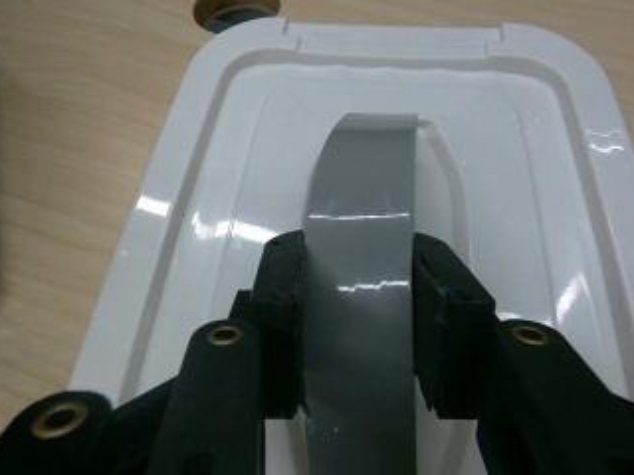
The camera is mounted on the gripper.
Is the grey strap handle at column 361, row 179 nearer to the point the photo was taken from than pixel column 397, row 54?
yes
